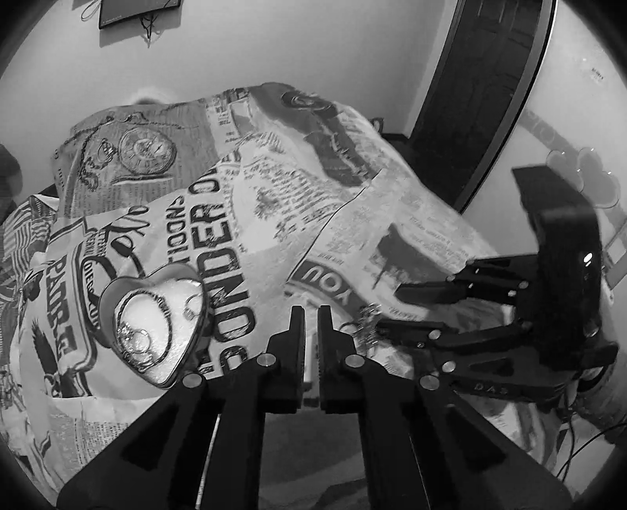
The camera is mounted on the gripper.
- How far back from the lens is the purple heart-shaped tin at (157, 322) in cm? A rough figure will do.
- 15 cm
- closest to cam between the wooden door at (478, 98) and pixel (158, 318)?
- Pixel (158, 318)
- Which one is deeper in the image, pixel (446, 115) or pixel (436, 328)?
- Pixel (446, 115)
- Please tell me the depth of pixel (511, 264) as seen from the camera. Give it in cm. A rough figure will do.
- 15 cm
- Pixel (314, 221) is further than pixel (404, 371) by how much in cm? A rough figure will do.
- 10 cm
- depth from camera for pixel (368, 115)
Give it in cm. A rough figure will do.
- 167 cm
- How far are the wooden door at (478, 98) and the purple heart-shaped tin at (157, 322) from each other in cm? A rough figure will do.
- 208 cm
